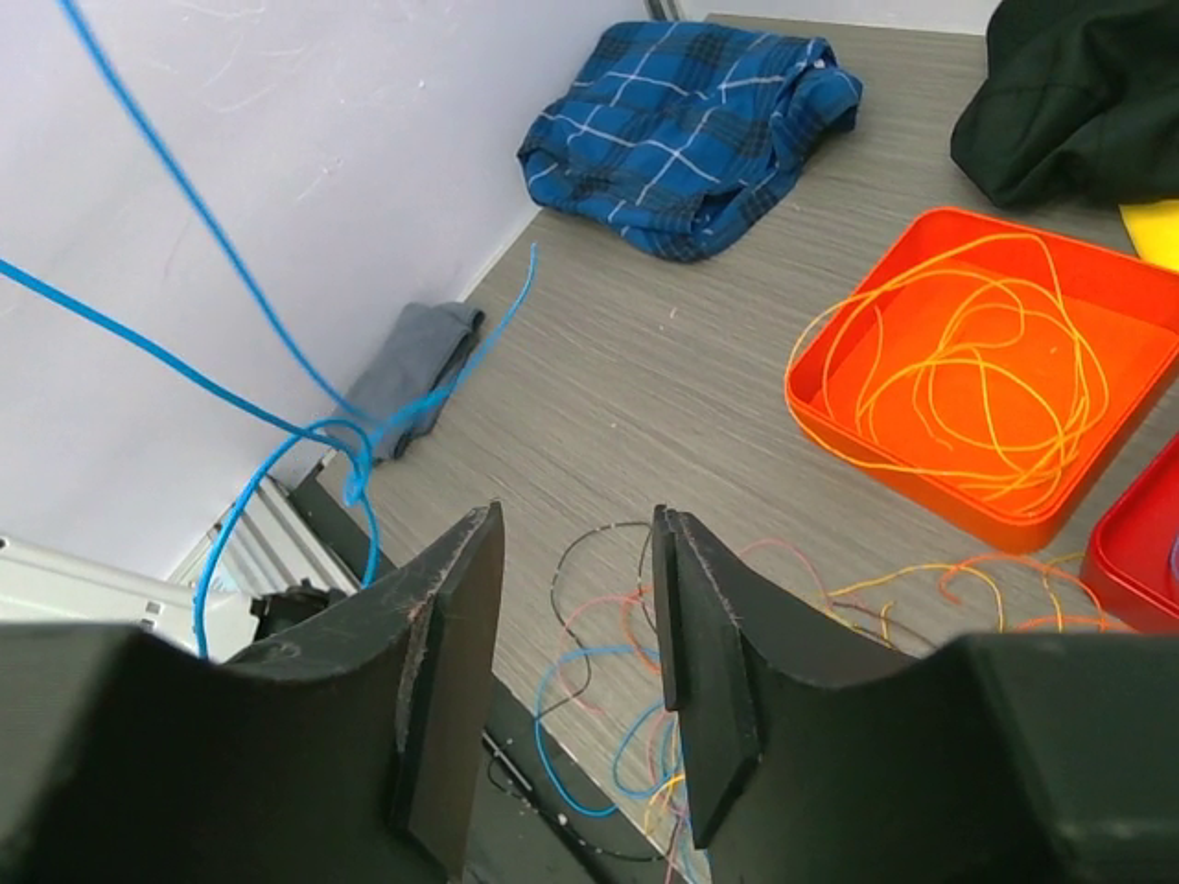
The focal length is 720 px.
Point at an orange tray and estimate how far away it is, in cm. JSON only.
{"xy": [1119, 299], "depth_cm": 46.2}
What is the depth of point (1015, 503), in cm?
44.3
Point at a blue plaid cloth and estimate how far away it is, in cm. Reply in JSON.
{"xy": [686, 127], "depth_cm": 70.0}
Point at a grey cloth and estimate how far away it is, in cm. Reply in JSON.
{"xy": [424, 354], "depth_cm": 73.6}
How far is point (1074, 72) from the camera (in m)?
0.473
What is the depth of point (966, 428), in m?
0.482
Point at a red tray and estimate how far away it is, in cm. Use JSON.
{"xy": [1135, 599], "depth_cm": 36.2}
